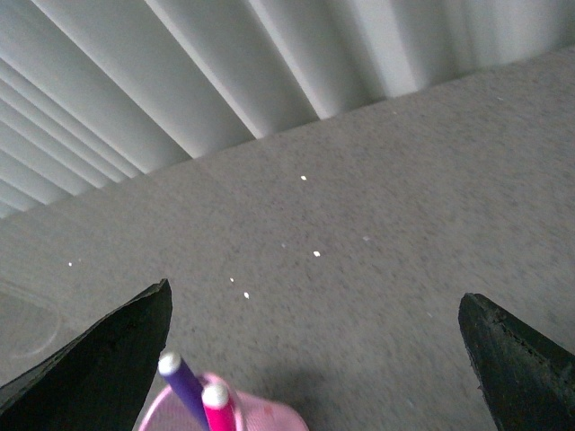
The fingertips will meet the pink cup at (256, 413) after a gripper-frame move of 2.9 centimetres to the left, 15.9 centimetres down and 6.3 centimetres forward.
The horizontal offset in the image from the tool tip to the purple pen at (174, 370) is 7.7 centimetres to the left.
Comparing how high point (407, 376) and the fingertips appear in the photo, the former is lower.
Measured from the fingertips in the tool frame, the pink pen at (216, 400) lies 4.7 centimetres to the left, 11.5 centimetres down and 4.4 centimetres forward.
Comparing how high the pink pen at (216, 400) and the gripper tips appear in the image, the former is lower.
